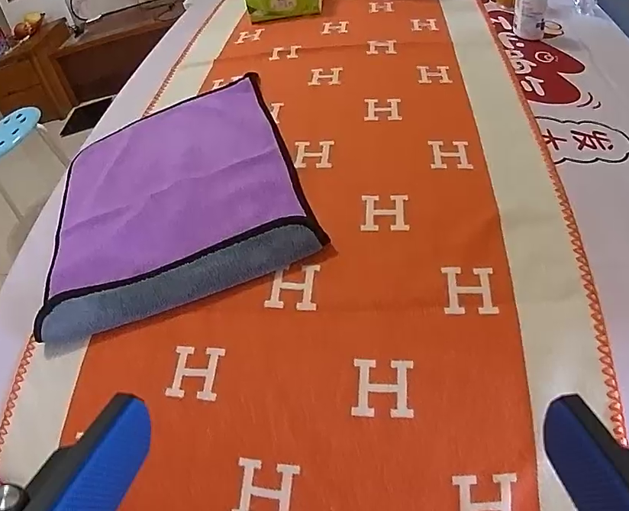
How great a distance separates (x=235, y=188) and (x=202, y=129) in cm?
13.7

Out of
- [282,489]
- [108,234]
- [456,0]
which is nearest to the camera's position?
[282,489]

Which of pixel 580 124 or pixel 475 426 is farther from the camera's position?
pixel 580 124

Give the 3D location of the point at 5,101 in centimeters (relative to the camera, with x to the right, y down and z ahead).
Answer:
(-185.0, -90.9, 222.2)

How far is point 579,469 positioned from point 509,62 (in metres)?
0.641

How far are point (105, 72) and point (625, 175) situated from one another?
252.9cm

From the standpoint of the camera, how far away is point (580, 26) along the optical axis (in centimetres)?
65.9

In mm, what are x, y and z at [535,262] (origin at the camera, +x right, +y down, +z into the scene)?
(191, 6, 374)

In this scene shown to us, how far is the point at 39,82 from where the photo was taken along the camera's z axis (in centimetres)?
213.8

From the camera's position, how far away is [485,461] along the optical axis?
0.280 m

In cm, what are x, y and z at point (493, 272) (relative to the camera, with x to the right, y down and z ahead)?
(15.1, 1.4, 37.5)

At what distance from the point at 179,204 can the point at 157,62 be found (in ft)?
1.391

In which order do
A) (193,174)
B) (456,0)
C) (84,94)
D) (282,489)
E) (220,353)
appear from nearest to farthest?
(282,489) → (220,353) → (193,174) → (456,0) → (84,94)

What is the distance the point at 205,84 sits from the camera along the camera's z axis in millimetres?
664

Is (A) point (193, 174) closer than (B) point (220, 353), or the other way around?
(B) point (220, 353)

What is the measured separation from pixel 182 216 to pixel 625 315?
0.434 meters

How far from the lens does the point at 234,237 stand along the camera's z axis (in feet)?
1.378

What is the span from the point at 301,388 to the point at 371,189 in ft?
0.710

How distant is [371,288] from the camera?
0.386 metres

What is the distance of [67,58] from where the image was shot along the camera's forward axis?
85.66 inches

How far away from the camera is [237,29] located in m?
0.786

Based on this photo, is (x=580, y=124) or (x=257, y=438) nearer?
(x=257, y=438)

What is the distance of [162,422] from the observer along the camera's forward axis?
338 millimetres
